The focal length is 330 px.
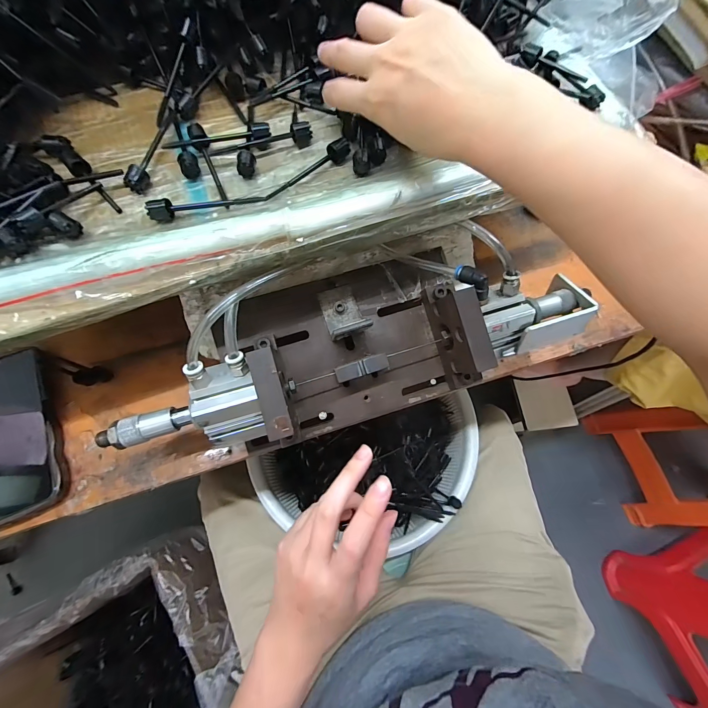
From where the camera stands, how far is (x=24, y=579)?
0.890m

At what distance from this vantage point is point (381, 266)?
1.107 feet

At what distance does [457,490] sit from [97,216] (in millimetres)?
522

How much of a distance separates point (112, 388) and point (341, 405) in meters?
0.245

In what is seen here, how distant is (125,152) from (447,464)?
0.571 meters

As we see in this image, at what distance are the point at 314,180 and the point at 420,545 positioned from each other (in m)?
0.469

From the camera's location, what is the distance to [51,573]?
0.957 m

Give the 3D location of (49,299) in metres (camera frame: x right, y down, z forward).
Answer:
(-0.209, -0.038, 0.227)

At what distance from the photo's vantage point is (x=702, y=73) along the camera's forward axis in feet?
1.447

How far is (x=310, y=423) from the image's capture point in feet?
1.053

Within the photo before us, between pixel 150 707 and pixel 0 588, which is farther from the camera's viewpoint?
pixel 0 588

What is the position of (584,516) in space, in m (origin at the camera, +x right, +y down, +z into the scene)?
(0.700, 0.494, 1.000)

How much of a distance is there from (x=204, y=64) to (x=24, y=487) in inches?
17.53

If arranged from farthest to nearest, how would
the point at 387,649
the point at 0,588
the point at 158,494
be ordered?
the point at 158,494 > the point at 0,588 > the point at 387,649

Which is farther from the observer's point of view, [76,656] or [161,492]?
[161,492]

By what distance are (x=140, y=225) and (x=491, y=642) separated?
488mm

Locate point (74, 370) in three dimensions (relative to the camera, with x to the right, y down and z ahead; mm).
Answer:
(-279, 17, 328)

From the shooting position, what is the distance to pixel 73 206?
255 millimetres

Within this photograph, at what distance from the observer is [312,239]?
0.250 metres

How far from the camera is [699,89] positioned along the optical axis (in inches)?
18.73

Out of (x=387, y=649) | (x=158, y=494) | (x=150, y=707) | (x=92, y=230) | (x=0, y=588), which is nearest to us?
(x=92, y=230)

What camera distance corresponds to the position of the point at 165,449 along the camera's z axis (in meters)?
0.330

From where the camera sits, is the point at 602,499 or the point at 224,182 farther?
the point at 602,499
